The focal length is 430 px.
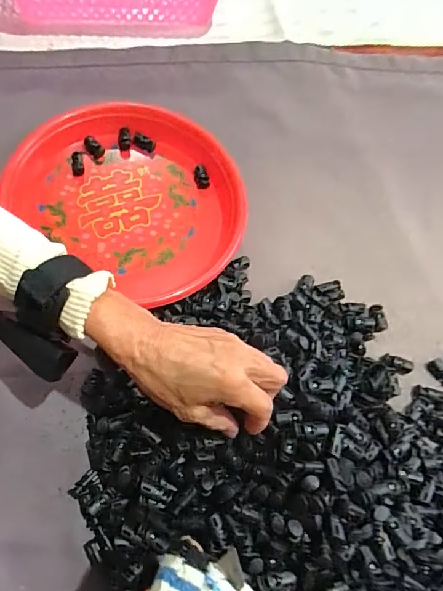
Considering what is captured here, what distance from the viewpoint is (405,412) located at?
1.464 ft

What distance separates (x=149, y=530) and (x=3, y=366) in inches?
7.89

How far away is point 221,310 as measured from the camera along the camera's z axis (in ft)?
1.39

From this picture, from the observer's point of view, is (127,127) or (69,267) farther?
(127,127)

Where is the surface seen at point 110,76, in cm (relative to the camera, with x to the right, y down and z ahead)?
(-15.3, -27.6, 57.6)

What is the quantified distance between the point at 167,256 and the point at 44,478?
25.3 cm

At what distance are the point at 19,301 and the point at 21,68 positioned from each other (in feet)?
1.36

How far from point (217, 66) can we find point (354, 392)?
0.46 metres

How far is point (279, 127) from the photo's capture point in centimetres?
60.3

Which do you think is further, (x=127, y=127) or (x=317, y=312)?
(x=127, y=127)

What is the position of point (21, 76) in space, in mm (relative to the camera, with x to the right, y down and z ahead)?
(-263, -274, 547)

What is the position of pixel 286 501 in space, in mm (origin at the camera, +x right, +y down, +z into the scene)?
(45, 160, 331)

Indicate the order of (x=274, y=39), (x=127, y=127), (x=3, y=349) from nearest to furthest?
(x=3, y=349) → (x=127, y=127) → (x=274, y=39)

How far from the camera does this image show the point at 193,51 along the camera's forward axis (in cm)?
61.2

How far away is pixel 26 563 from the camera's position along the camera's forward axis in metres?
0.31

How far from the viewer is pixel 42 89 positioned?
544 millimetres

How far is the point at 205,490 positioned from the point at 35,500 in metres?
0.15

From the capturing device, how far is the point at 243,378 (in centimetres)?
29.8

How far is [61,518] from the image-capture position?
0.33m

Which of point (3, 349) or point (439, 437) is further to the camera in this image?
point (439, 437)

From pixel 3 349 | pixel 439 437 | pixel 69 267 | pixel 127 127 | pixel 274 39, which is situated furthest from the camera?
pixel 274 39

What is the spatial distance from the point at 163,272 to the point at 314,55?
38.9 cm

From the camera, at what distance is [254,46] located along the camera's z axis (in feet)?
2.08
